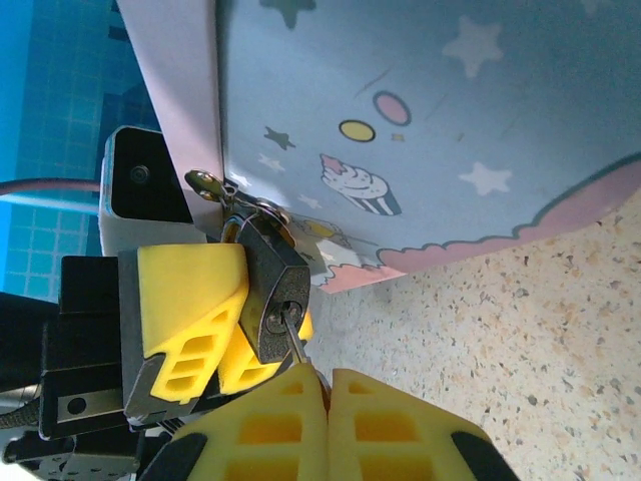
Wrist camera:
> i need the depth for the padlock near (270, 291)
0.100 metres
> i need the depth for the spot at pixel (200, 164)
0.102 metres
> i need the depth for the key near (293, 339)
0.105 metres
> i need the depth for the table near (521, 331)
0.141 metres
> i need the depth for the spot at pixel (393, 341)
0.227 metres
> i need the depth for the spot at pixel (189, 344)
0.116 metres
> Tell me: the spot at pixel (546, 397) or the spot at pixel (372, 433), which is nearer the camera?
The spot at pixel (372, 433)
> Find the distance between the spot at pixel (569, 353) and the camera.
0.122 metres
